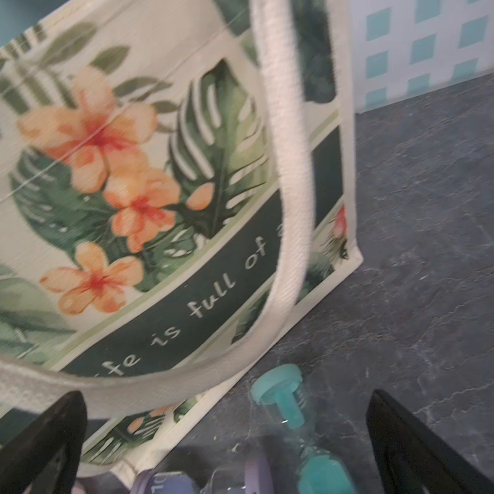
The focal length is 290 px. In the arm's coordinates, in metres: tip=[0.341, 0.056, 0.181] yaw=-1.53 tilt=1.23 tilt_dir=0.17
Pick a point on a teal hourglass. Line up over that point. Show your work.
Teal hourglass: pixel (298, 437)
Where the gripper would land: (310, 482)
Gap right in the picture ≈ -0.004 m
Gap up in the picture ≈ 0.027 m
Picture right, in the arm's axes = (cos(yaw), sin(yaw)) = (cos(-1.53), sin(-1.53)) = (0.041, -0.999)
Picture up, in the arm's axes = (-sin(yaw), cos(yaw)) = (0.999, 0.041)
Move = gap right × picture right + gap up × picture up = -0.004 × (0.041, -0.999) + 0.027 × (0.999, 0.041) = (0.027, 0.005) m
New position = tip + move = (0.341, 0.056) + (0.027, 0.005) = (0.368, 0.061) m
Length of the move = √(0.027² + 0.005²) = 0.027 m
Lined up to begin with (within 0.02 m)? 0.027 ≥ 0.02, so no
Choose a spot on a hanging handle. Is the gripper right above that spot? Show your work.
Hanging handle: pixel (285, 178)
Where the gripper would land: (310, 482)
Gap right in the picture ≈ 0.034 m, after correcting for the viewing angle (in raw pixels, the point is left of the landing spot)
Gap up in the picture ≈ 0.094 m
Picture right, in the arm's axes = (cos(yaw), sin(yaw)) = (cos(-1.53), sin(-1.53)) = (0.041, -0.999)
Picture up, in the arm's axes = (-sin(yaw), cos(yaw)) = (0.999, 0.041)
Move = gap right × picture right + gap up × picture up = 0.034 × (0.041, -0.999) + 0.094 × (0.999, 0.041) = (0.095, -0.030) m
New position = tip + move = (0.341, 0.056) + (0.095, -0.030) = (0.436, 0.026) m
Length of the move = √(0.095² + (-0.030)²) = 0.100 m
Lined up (within 0.02 m)? 0.100 ≥ 0.02, so no
